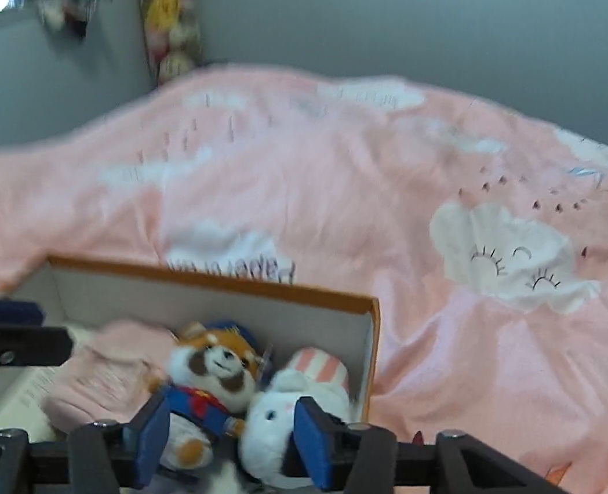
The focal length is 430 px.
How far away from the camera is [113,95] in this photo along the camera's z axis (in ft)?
5.942

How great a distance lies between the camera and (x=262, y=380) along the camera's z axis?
321mm

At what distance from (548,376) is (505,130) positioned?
2.208 ft

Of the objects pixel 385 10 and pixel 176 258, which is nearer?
pixel 176 258

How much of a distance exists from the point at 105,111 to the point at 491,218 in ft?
5.912

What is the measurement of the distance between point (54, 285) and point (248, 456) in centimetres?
24.8

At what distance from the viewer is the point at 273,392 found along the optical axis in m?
0.285

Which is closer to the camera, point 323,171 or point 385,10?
point 323,171

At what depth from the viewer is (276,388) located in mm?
286

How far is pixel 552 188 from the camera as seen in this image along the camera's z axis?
57.2cm

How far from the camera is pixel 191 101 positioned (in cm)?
95.4

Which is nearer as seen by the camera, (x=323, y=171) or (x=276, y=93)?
(x=323, y=171)

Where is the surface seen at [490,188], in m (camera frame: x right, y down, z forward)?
(0.245, -0.082, 0.531)

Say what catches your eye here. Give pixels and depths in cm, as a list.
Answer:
- orange-rimmed white box (217, 283): 32.6 cm
- folded pink cloth (107, 370): 30.8 cm
- pink striped hat (319, 366): 31.3 cm
- pink bed (443, 191): 51.1 cm

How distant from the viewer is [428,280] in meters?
0.435

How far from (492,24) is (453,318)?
1.609 metres

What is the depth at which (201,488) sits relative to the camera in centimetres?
26.9

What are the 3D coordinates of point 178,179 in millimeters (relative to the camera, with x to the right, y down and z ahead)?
(-160, -91, 549)
